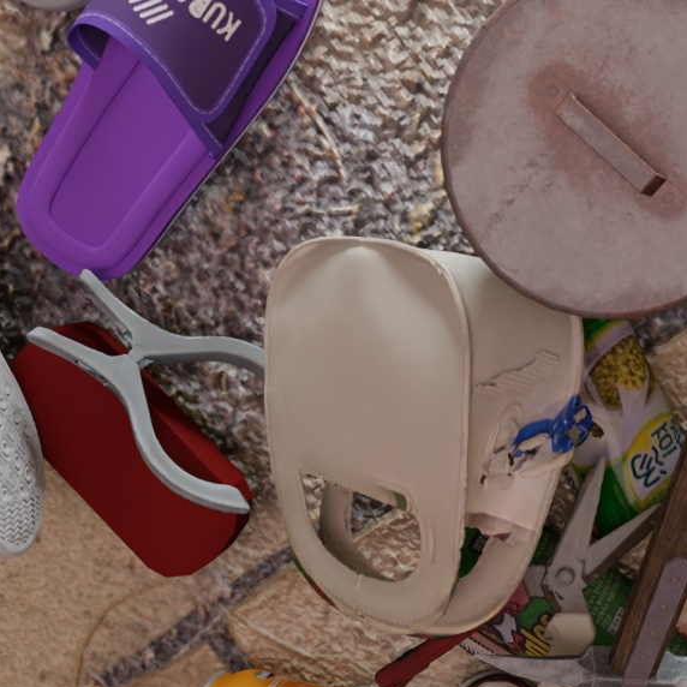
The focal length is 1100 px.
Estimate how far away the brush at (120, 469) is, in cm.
69.0
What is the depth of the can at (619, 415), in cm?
59.5
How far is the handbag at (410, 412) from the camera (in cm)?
57.3
